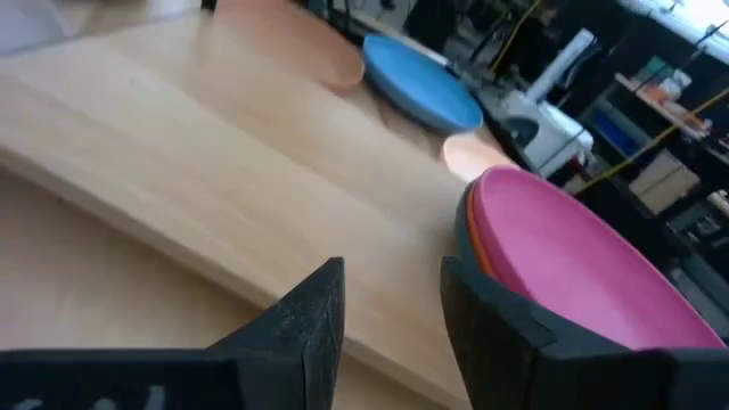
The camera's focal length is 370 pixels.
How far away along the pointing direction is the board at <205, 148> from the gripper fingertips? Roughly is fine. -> 3 in
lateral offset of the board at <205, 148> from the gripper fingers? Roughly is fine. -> left by 4 in
